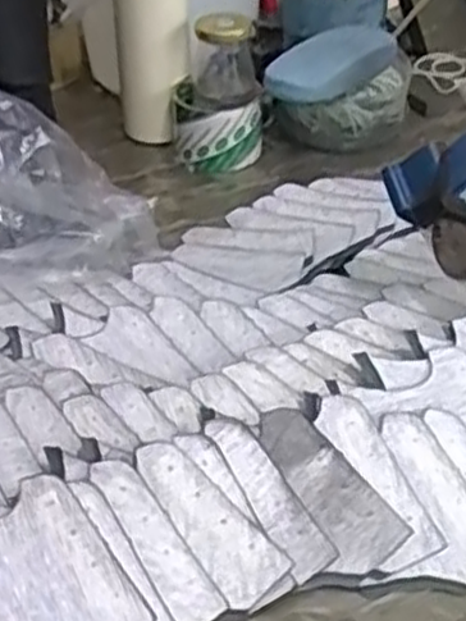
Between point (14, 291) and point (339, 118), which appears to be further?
point (339, 118)

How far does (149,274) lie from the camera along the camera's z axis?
0.695 m

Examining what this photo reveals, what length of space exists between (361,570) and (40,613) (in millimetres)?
166

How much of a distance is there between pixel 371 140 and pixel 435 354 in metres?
0.337

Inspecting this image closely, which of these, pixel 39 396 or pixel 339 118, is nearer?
pixel 39 396

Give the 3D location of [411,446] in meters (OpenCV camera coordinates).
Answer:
(0.101, 0.077, 0.528)

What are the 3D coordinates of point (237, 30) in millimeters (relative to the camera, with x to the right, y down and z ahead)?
(4, -245, 810)

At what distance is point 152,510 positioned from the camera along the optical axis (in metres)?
0.489

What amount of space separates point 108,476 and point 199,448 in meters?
0.054

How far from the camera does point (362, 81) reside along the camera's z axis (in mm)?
848

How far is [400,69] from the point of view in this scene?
86.7 centimetres

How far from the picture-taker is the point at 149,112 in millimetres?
864

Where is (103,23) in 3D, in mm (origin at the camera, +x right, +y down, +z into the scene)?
(-131, -288, 924)

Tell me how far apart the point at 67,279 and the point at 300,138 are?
0.311 meters

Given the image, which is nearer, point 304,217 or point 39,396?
point 39,396

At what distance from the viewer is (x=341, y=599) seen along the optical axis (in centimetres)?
47.5

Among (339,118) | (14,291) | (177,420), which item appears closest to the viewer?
(177,420)

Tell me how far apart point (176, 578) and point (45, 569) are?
0.220 feet

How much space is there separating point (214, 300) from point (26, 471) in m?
0.204

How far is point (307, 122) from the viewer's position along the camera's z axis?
856 mm

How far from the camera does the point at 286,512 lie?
1.630 feet

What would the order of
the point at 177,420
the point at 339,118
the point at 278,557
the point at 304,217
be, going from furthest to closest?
the point at 339,118 > the point at 304,217 > the point at 177,420 > the point at 278,557

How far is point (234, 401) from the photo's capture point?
1.806 ft
